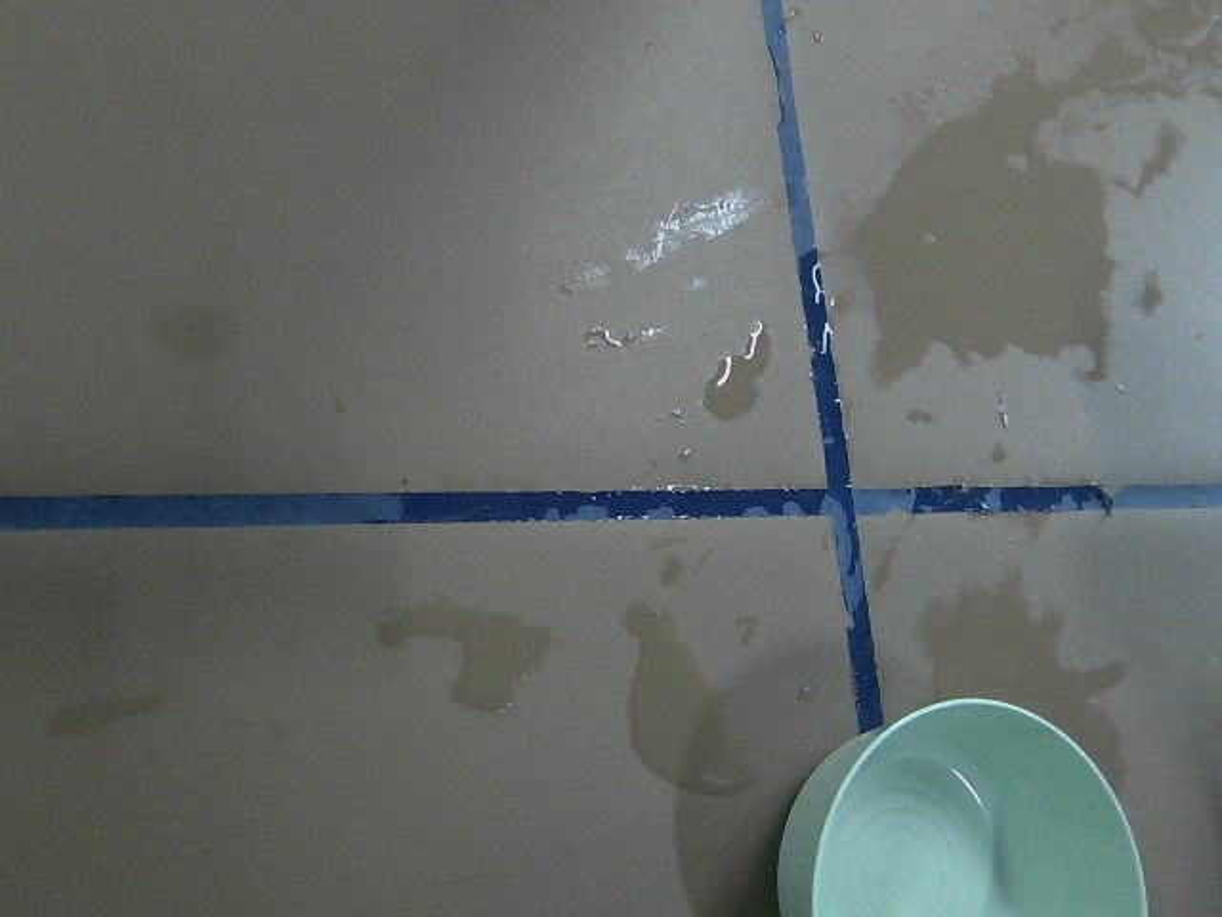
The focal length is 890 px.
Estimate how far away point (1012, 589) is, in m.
0.343
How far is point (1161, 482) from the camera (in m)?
0.376
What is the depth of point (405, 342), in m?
0.295
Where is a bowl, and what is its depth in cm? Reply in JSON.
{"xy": [984, 812], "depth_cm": 31.1}
